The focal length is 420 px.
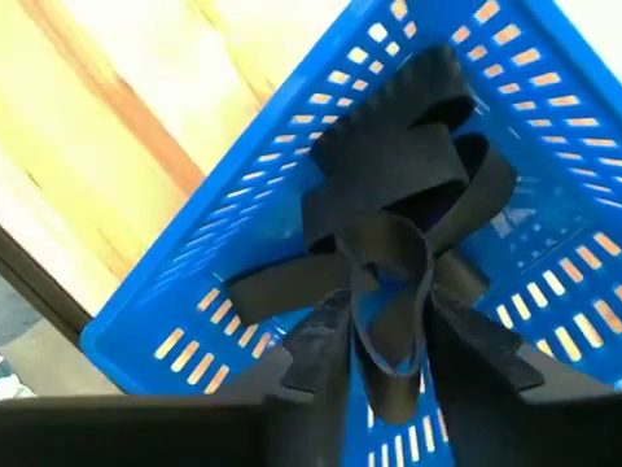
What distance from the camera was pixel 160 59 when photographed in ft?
0.508

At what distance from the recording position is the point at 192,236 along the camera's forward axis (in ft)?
0.392

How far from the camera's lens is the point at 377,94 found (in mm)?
129

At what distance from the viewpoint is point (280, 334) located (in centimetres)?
18.1

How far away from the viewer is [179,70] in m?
0.155

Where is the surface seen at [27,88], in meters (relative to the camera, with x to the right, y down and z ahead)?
(-0.107, -0.055, 0.170)

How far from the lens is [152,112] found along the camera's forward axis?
0.534 ft

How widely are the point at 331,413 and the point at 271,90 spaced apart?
11.6 cm

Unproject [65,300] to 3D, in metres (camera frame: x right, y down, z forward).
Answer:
(-0.113, 0.031, 0.205)

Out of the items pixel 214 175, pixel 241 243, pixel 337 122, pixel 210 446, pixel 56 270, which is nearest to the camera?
pixel 210 446

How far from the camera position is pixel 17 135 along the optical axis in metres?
0.179

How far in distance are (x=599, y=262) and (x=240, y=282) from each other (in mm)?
127

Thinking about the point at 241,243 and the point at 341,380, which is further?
the point at 241,243

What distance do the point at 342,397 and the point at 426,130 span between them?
7.8 cm

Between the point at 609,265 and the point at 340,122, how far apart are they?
0.096m

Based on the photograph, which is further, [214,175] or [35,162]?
[35,162]

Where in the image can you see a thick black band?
(391, 318)

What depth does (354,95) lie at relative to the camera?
0.124 m
